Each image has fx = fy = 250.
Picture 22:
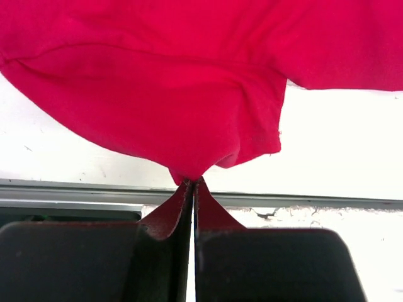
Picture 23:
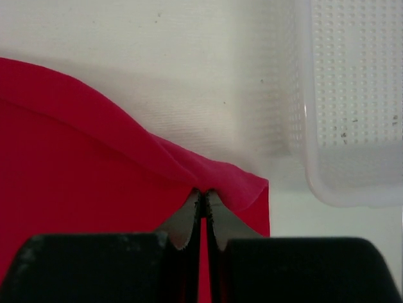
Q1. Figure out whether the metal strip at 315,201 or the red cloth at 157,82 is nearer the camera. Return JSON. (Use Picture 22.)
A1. {"value": "red cloth"}

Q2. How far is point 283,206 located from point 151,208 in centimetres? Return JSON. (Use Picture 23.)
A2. {"value_cm": 16.7}

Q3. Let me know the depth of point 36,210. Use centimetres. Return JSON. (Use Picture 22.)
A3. {"value_cm": 25.6}

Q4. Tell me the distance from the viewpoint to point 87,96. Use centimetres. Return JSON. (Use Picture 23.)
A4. {"value_cm": 23.6}

